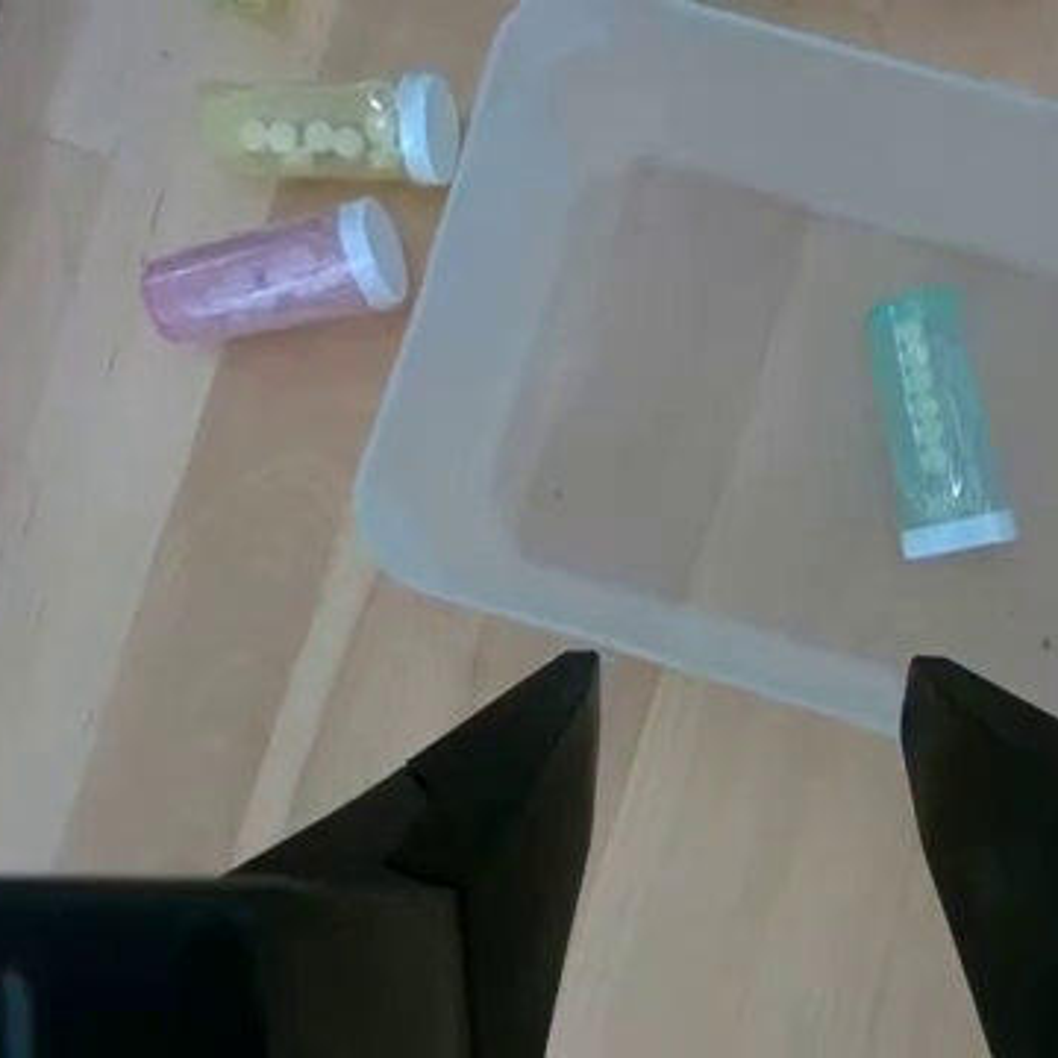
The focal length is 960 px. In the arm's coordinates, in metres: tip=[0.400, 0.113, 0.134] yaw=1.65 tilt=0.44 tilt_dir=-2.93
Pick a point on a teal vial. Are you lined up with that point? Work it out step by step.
Teal vial: pixel (938, 427)
Spot straight below the gripper: (744, 659)
Gap right in the picture ≈ 0.046 m
Gap up in the picture ≈ 0.054 m
Picture right, in the arm's axes = (cos(yaw), sin(yaw)) = (cos(1.65), sin(1.65)) = (-0.079, 0.997)
Picture up, in the arm's axes = (-sin(yaw), cos(yaw)) = (-0.997, -0.079)
Move = gap right × picture right + gap up × picture up = 0.046 × (-0.079, 0.997) + 0.054 × (-0.997, -0.079) = (-0.057, 0.042) m
New position = tip + move = (0.400, 0.113) + (-0.057, 0.042) = (0.343, 0.155) m
Distance to move = √((-0.057)² + 0.042²) = 0.071 m
Lined up (within 0.02 m)? 0.071 ≥ 0.02, so no
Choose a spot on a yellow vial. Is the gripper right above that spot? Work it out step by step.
Yellow vial: pixel (324, 124)
Spot straight below the gripper: (744, 659)
Gap right in the picture ≈ -0.107 m
Gap up in the picture ≈ 0.138 m
Picture right, in the arm's axes = (cos(yaw), sin(yaw)) = (cos(1.65), sin(1.65)) = (-0.079, 0.997)
Picture up, in the arm's axes = (-sin(yaw), cos(yaw)) = (-0.997, -0.079)
Move = gap right × picture right + gap up × picture up = -0.107 × (-0.079, 0.997) + 0.138 × (-0.997, -0.079) = (-0.129, -0.118) m
New position = tip + move = (0.400, 0.113) + (-0.129, -0.118) = (0.271, -0.005) m
Distance to move = √((-0.129)² + (-0.118)²) = 0.175 m
Lined up (within 0.02 m)? 0.175 ≥ 0.02, so no
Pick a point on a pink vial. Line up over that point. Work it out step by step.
Pink vial: pixel (271, 265)
Spot straight below the gripper: (744, 659)
Gap right in the picture ≈ -0.118 m
Gap up in the picture ≈ 0.100 m
Picture right, in the arm's axes = (cos(yaw), sin(yaw)) = (cos(1.65), sin(1.65)) = (-0.079, 0.997)
Picture up, in the arm's axes = (-sin(yaw), cos(yaw)) = (-0.997, -0.079)
Move = gap right × picture right + gap up × picture up = -0.118 × (-0.079, 0.997) + 0.100 × (-0.997, -0.079) = (-0.090, -0.126) m
New position = tip + move = (0.400, 0.113) + (-0.090, -0.126) = (0.310, -0.013) m
Distance to move = √((-0.090)² + (-0.126)²) = 0.155 m
Lined up before the move (within 0.02 m)? 0.155 ≥ 0.02, so no
